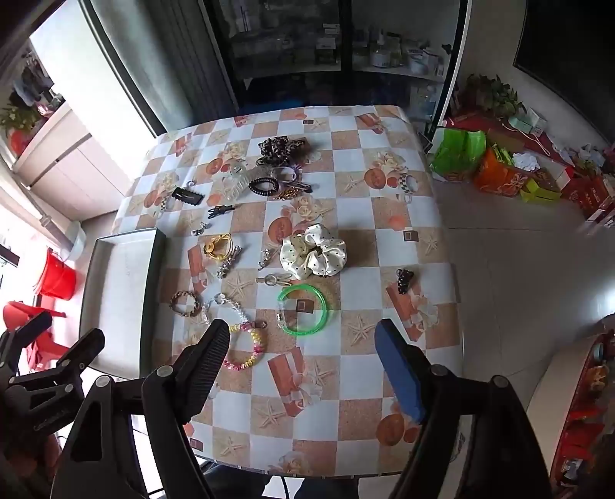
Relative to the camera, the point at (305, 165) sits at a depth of 44.8 centimetres.
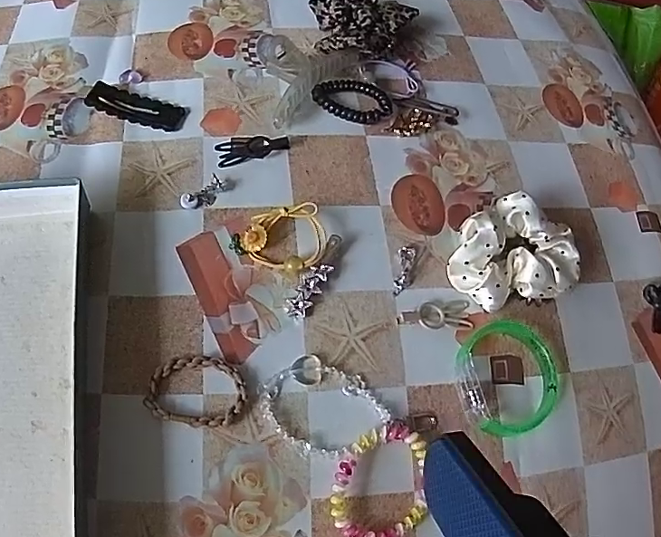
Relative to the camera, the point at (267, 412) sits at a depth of 32.6 centimetres.
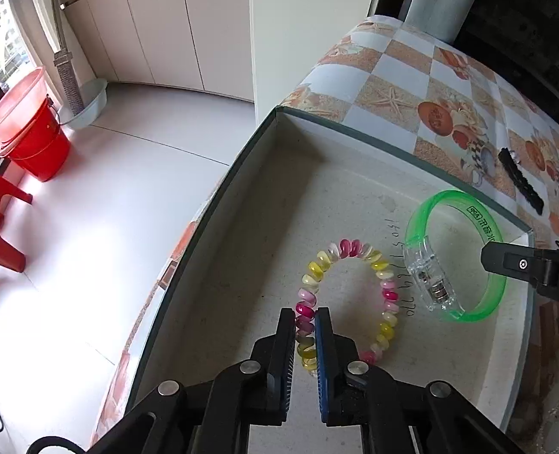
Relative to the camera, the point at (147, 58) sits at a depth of 83.7 centimetres.
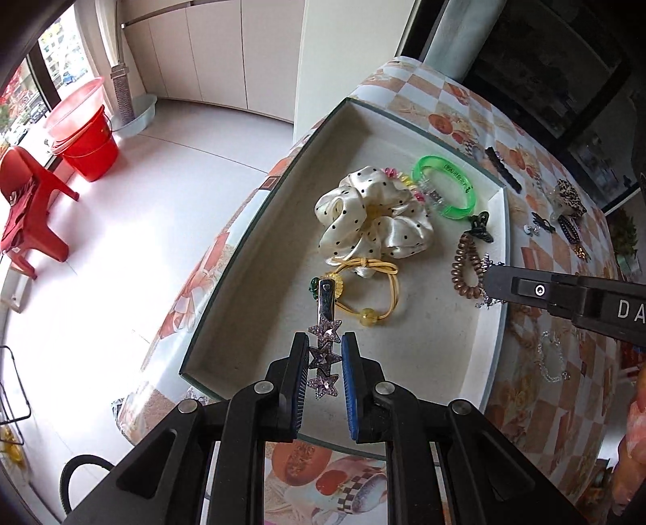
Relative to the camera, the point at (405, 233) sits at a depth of 16.9 centimetres.
